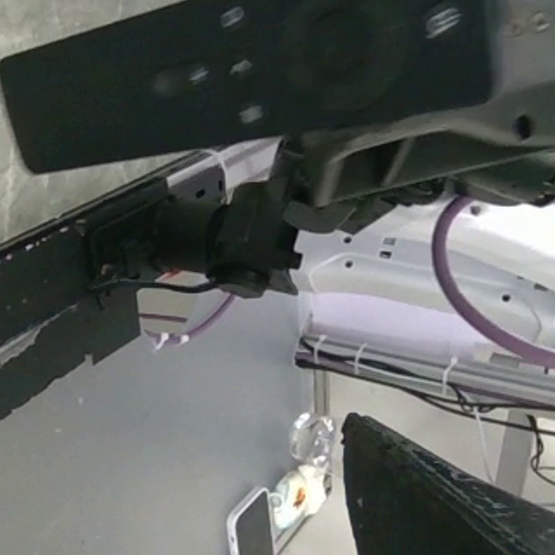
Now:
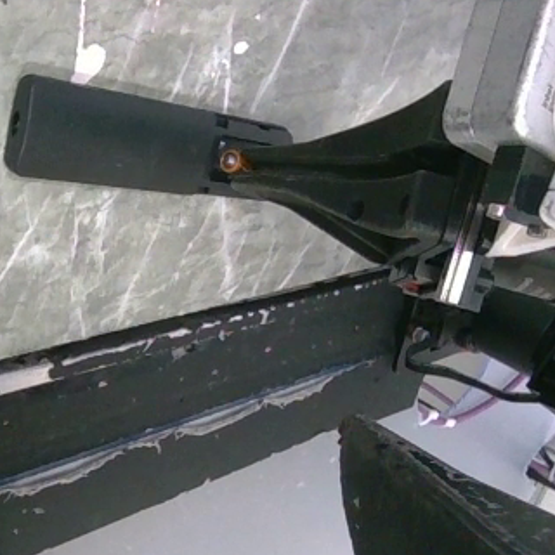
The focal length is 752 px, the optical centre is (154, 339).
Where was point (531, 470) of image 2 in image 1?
[299, 361]
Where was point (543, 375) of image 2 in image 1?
[212, 261]
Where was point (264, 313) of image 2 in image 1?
out of view
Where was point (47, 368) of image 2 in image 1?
out of view
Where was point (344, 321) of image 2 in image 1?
[29, 279]
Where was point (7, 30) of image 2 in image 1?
out of view
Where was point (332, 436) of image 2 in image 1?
[69, 380]
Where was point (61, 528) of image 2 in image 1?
out of view
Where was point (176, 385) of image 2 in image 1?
out of view
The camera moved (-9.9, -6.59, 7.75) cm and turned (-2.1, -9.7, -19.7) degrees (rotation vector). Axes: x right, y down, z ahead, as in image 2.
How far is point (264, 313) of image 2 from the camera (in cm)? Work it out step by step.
Match in image 1: out of view, so can't triangulate
Estimated depth ≈ 43.6 cm
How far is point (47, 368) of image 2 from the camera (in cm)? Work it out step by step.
Match in image 1: out of view, so can't triangulate
Estimated depth ≈ 35.8 cm
